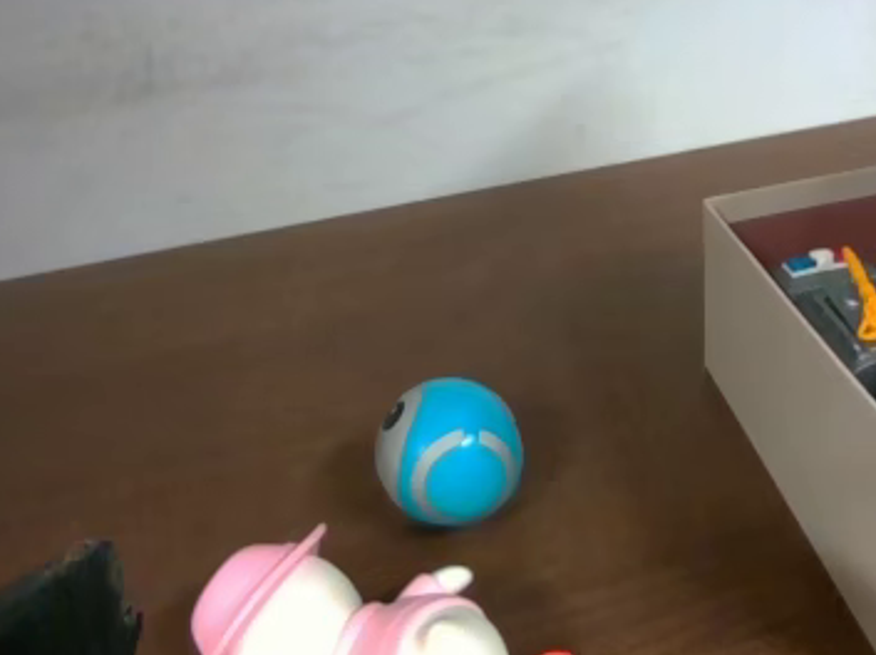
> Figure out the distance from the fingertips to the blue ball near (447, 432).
Around 21.0 cm to the blue ball near (447, 432).
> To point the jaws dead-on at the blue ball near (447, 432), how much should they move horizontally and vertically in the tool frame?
You'd move 2.8 cm to the left and 10.7 cm down.
